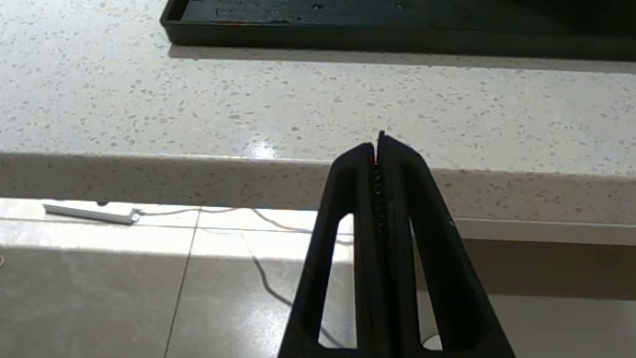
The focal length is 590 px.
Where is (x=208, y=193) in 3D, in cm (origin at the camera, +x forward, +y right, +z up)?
(32.2, -5.9, -0.8)

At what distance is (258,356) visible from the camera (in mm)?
1189

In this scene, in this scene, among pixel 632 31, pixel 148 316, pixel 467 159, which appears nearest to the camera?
pixel 467 159

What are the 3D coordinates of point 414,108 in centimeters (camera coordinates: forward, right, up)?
(32.4, 5.2, 3.8)

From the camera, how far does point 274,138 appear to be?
0.31 metres

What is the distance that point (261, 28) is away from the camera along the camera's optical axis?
0.36 m

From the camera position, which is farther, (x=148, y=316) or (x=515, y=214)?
(x=148, y=316)

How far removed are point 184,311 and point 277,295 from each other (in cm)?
19.7

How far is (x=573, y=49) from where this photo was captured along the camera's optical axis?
34.0cm

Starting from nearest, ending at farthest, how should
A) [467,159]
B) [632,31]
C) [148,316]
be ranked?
[467,159]
[632,31]
[148,316]

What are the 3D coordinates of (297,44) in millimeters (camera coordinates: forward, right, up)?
(363, -13, 81)

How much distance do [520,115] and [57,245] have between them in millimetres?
1271

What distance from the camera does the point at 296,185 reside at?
0.31m

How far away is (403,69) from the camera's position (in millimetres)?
345

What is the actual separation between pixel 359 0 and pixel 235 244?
1.01 m

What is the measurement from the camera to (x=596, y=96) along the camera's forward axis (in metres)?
0.32

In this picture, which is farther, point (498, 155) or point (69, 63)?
point (69, 63)

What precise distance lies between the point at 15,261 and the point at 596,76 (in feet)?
4.35

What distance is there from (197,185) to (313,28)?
0.12m

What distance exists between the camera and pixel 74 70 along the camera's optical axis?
0.35m

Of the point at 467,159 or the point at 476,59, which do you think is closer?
the point at 467,159

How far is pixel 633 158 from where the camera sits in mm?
295
